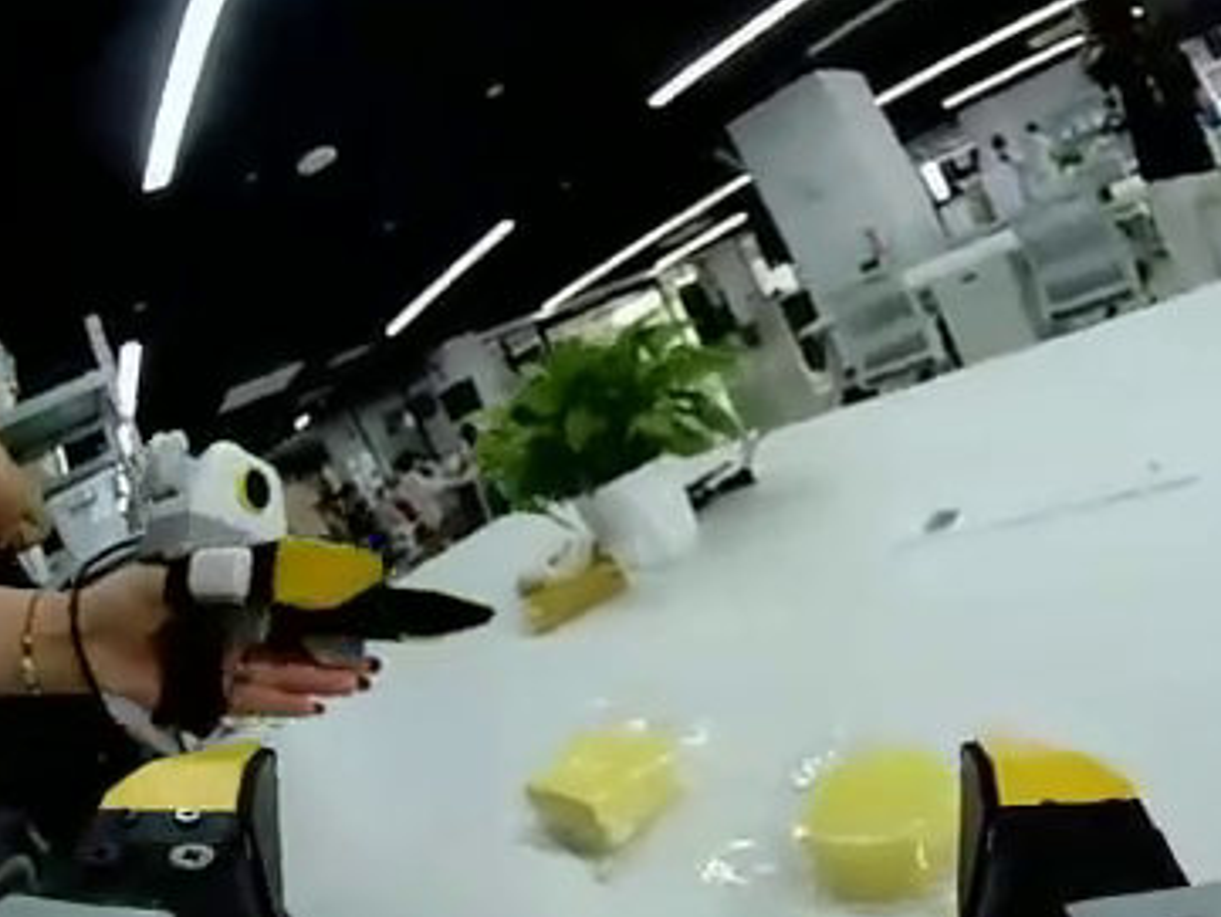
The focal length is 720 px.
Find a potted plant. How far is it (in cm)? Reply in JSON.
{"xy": [593, 421], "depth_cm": 86.9}
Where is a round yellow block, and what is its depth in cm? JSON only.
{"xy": [877, 823], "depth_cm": 26.4}
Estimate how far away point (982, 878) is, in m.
0.07
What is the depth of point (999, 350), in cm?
291.8
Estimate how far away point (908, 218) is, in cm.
513.0
